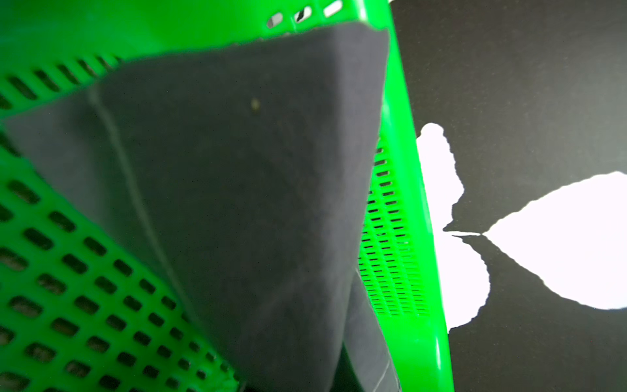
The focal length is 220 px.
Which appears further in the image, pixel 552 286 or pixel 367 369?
pixel 552 286

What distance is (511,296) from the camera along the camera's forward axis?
0.654ft

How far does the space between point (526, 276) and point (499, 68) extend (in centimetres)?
16.5

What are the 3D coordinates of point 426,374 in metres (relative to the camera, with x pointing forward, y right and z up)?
(0.201, 0.108, -0.157)

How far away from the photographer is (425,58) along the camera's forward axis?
175 mm

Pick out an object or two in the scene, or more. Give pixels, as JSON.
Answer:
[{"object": "basket wall", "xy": [402, 112]}, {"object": "cloth", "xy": [237, 204]}]

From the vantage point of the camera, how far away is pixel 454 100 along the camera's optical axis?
0.175m

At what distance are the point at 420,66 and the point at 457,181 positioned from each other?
0.314 feet

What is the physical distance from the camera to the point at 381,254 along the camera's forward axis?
15.4 centimetres

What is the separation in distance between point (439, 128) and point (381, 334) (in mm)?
168

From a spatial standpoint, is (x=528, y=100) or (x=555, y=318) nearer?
(x=528, y=100)

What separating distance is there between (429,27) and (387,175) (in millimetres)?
128

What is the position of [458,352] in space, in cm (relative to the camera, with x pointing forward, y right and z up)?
(23.1, 15.7, -15.9)

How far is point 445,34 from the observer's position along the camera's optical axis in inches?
6.55

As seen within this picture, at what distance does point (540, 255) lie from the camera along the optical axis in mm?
183

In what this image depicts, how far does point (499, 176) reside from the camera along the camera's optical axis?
17.7 centimetres

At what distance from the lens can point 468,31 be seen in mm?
160

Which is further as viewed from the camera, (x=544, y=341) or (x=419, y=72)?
(x=544, y=341)
